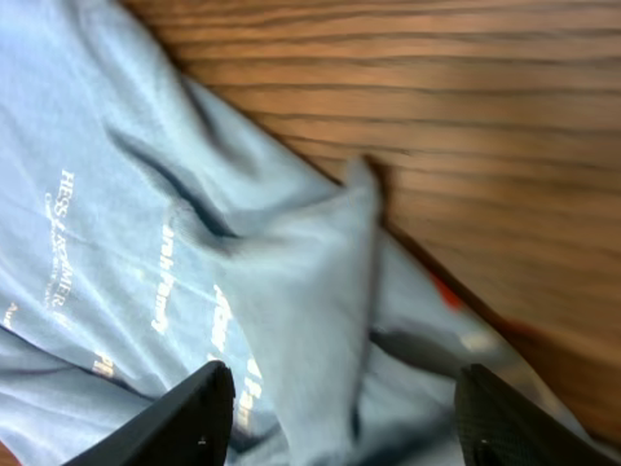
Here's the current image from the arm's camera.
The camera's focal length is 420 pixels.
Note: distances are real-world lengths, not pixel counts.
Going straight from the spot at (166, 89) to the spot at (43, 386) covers 185 mm.
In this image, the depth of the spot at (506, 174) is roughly 130 mm.
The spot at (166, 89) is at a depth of 167 mm.
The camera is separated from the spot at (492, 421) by 72 mm.
